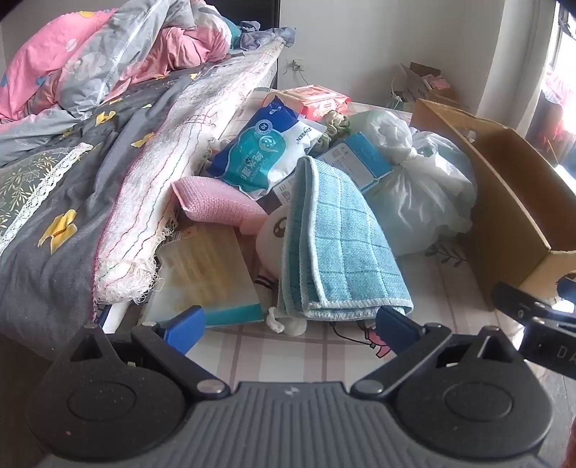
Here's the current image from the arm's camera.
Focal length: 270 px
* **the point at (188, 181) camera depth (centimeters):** 28.9
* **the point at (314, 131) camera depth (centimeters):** 32.7
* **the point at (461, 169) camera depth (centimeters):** 29.6
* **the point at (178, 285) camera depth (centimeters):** 23.9
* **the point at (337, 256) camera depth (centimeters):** 22.0
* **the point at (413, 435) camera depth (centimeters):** 4.1
